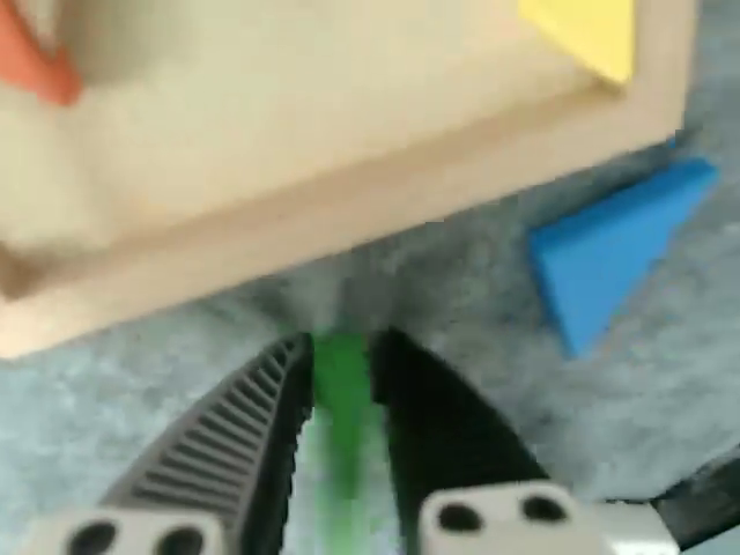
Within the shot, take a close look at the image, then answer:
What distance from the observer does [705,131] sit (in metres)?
0.107

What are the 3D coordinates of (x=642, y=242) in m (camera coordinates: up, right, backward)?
(0.008, 0.059, -0.113)

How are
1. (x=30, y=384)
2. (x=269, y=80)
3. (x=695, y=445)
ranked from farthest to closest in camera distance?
(x=695, y=445)
(x=30, y=384)
(x=269, y=80)

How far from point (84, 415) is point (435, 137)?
0.103 m

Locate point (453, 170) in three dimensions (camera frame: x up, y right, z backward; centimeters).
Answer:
(1.9, 1.5, -9.4)

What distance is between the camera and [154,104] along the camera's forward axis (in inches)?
3.40

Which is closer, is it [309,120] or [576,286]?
[309,120]

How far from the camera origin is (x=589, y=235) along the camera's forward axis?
11.0 centimetres

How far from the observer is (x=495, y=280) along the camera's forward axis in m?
0.122

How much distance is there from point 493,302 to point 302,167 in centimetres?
5.8

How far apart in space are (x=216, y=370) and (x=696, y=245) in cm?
11.7

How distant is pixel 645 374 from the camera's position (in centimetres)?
14.8

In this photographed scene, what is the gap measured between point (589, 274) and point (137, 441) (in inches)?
4.62

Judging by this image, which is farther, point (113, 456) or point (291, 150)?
point (113, 456)

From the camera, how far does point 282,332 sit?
0.399 ft

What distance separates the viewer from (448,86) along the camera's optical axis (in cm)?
9.3

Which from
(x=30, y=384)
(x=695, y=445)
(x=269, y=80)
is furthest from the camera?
(x=695, y=445)

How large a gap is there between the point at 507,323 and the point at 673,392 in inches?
2.51

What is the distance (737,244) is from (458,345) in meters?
0.070

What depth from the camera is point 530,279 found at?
0.405 ft

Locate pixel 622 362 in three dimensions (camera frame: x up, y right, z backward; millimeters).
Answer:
(-23, 70, -143)

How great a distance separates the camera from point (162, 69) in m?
0.084
